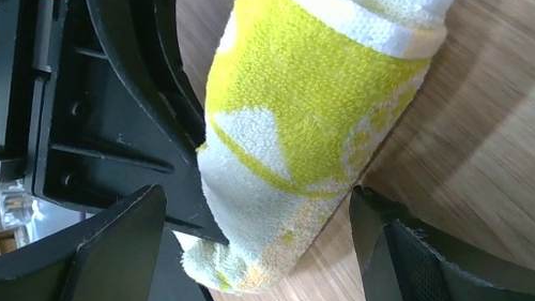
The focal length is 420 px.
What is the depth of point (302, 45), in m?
0.107
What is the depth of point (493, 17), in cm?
11.0
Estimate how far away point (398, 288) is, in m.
0.102
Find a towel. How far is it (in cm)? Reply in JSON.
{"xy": [334, 32], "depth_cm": 10.2}
